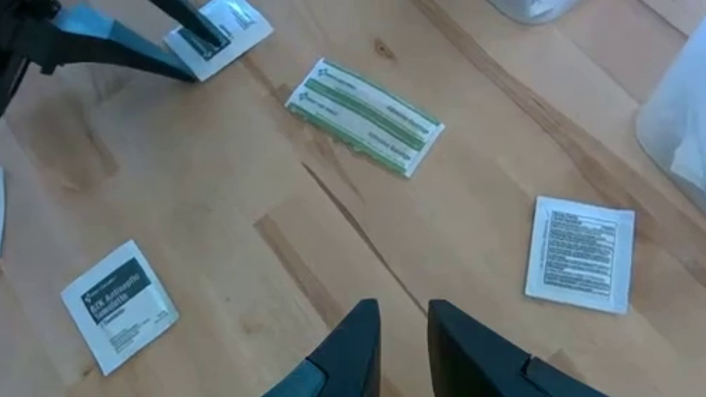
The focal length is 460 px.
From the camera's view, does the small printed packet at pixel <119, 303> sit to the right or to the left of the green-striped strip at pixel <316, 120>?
left
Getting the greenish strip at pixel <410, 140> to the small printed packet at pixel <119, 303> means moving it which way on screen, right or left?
left
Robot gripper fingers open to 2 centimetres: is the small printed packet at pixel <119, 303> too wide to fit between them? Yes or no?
yes
